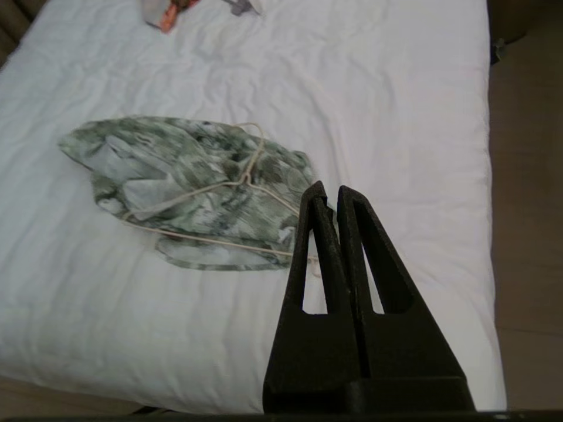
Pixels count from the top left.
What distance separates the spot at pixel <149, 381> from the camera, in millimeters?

591 millimeters.

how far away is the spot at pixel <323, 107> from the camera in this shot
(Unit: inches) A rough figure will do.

29 inches.

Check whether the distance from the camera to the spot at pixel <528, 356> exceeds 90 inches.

No.

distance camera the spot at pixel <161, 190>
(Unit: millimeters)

683 millimeters.

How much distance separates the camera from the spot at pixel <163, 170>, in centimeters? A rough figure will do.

71 centimeters.

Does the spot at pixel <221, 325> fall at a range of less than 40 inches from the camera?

Yes.

